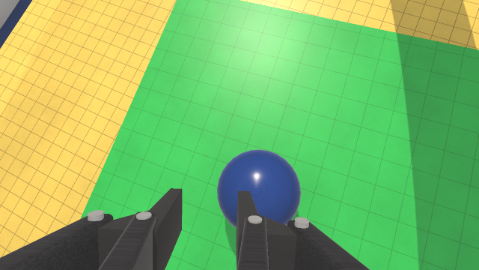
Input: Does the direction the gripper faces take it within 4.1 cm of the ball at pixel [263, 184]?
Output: Yep.
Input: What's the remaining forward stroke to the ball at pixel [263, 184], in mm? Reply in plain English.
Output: Along the gripper's pointing direction, the ball at pixel [263, 184] lies ahead of the fingertips by 32 mm.
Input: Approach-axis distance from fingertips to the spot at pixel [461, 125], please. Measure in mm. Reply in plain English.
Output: The approach depth from the fingertips to the spot at pixel [461, 125] is about 81 mm.
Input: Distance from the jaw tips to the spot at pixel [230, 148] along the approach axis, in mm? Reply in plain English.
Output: For the fingertips to be even with the spot at pixel [230, 148], the arm must advance 99 mm.
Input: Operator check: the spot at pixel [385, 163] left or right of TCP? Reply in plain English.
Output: Compared with the jaws, the spot at pixel [385, 163] is off to the right.
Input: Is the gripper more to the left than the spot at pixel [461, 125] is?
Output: Yep.
